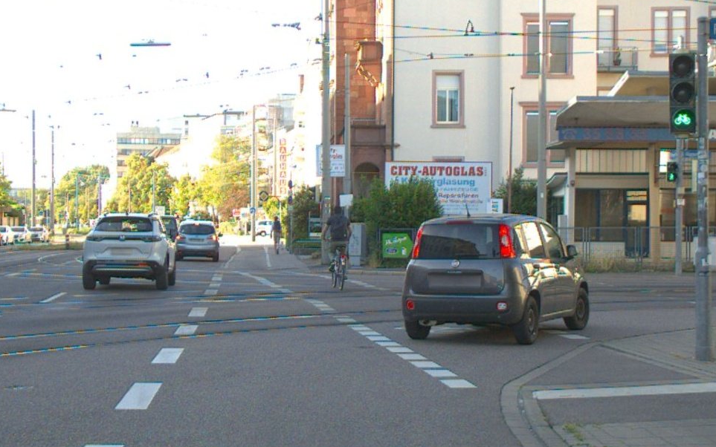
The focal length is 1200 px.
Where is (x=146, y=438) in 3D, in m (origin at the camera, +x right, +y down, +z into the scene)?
(-1.44, 1.39, 8.09)

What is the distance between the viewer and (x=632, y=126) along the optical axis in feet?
122

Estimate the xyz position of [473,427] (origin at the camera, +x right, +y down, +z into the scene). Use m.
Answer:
(0.83, 1.41, 8.73)

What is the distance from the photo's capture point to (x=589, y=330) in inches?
648

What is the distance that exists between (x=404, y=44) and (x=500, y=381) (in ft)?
150

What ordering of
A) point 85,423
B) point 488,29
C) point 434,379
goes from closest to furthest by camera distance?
point 85,423
point 434,379
point 488,29

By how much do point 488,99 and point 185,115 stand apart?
1137 inches

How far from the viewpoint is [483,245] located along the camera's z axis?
14.3 metres

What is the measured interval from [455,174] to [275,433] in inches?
1601

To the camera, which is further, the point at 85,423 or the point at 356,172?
the point at 356,172

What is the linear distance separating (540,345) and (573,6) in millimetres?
43623

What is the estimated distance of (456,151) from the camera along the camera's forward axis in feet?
184

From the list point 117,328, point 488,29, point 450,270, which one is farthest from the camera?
point 488,29

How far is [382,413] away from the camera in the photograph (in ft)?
30.2

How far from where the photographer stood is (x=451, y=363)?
40.8ft

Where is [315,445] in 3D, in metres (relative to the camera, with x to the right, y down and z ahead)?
(-0.28, 1.41, 7.98)

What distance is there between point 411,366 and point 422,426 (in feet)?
11.0

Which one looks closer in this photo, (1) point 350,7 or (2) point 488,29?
(2) point 488,29

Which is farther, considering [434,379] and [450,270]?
[450,270]

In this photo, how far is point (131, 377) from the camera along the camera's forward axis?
11.3 meters

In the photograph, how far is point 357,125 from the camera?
61210 mm

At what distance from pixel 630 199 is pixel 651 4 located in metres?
15.1

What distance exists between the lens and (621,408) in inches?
372
